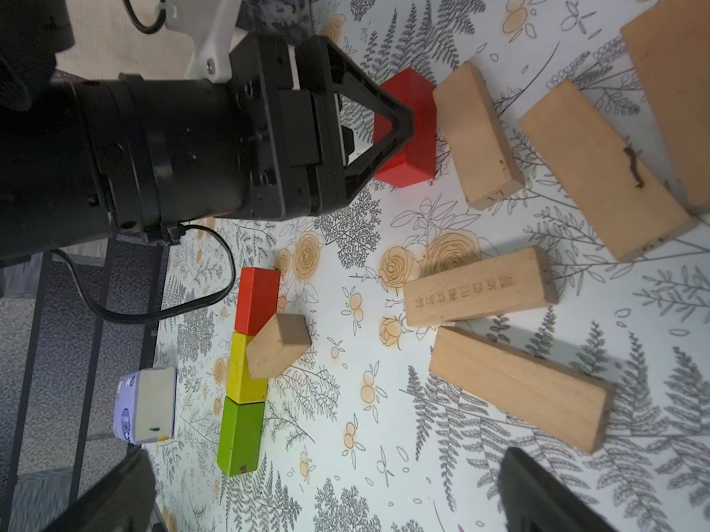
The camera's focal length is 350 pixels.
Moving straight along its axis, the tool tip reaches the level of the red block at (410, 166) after 0.149 m.
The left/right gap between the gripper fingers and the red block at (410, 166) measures 0.051 m to the right.
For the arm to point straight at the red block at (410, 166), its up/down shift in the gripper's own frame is 0.043 m up.
